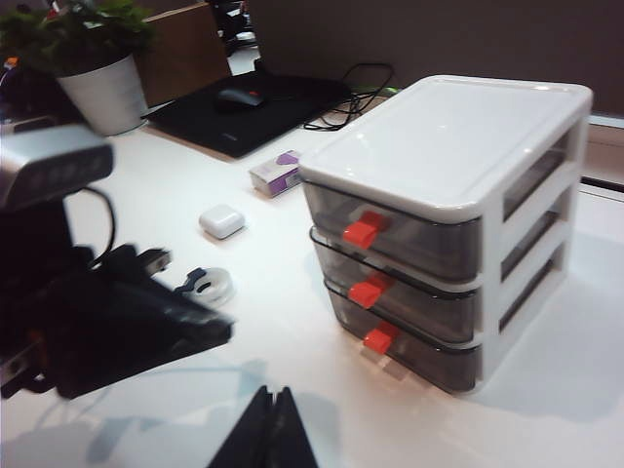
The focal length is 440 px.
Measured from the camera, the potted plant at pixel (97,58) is 34 in away.
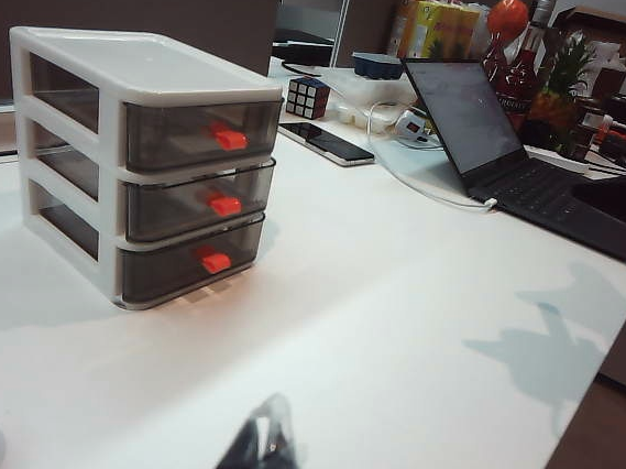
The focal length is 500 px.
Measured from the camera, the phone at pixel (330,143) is 31 in away.
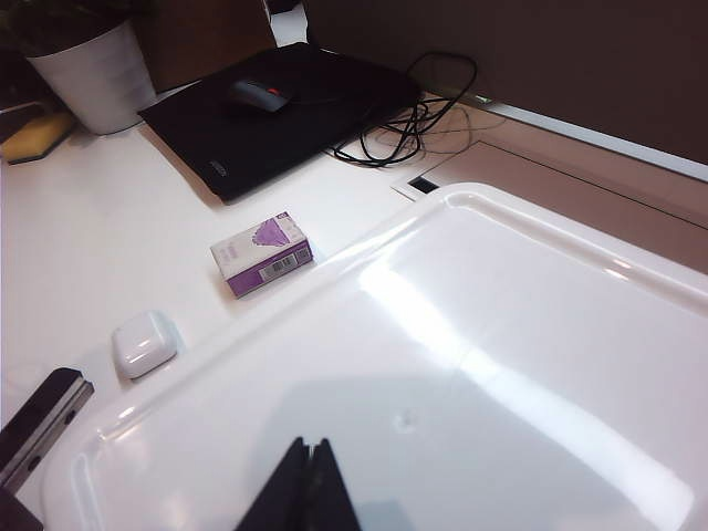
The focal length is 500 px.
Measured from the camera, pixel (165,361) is 15 in away.
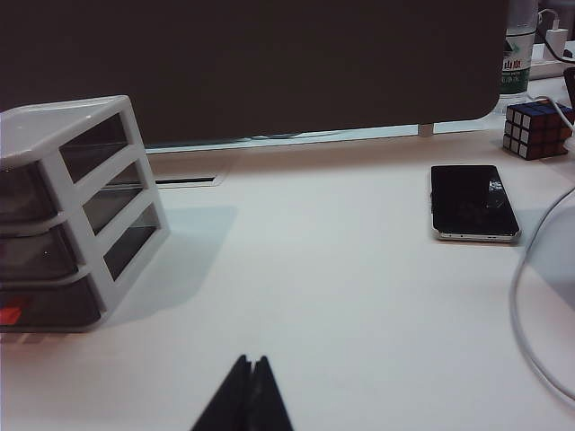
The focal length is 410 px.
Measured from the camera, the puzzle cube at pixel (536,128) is 20 in away.
